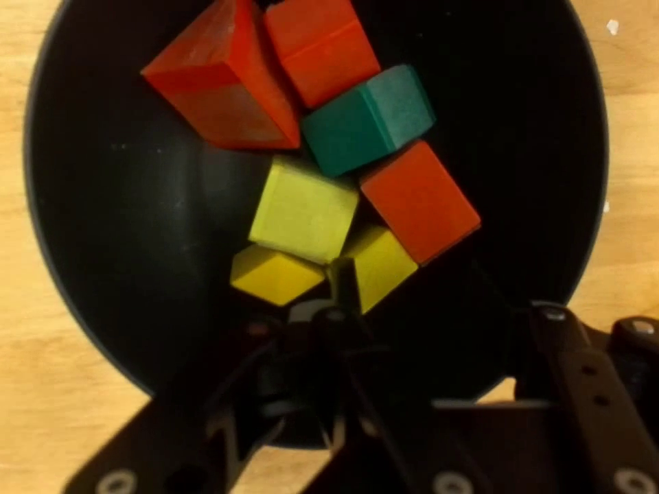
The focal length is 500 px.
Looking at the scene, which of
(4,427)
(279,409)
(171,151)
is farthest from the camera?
(4,427)

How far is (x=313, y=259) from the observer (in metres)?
0.184

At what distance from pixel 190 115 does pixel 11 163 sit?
8.2cm

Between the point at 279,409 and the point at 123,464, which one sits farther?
the point at 279,409

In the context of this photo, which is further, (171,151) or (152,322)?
(171,151)

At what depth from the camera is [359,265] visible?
17.9cm

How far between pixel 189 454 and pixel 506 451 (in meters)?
0.053

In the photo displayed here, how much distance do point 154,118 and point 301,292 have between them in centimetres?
8.1

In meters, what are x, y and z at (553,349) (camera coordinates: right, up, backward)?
(0.049, -0.023, -0.110)

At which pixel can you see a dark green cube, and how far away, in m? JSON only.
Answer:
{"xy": [371, 120], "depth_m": 0.161}

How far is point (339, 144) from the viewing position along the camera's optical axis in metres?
0.170

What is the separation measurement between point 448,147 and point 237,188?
8.5cm

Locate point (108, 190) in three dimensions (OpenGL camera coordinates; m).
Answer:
(-0.071, 0.018, -0.163)

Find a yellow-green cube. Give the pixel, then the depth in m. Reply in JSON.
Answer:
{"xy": [305, 208], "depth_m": 0.179}

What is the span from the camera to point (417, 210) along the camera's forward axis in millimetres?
175

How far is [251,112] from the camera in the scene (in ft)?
0.520

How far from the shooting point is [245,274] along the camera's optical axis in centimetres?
18.3

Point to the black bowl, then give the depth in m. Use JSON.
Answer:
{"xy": [117, 275], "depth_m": 0.161}

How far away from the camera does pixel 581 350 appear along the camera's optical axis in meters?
0.104

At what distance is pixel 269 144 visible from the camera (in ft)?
0.576
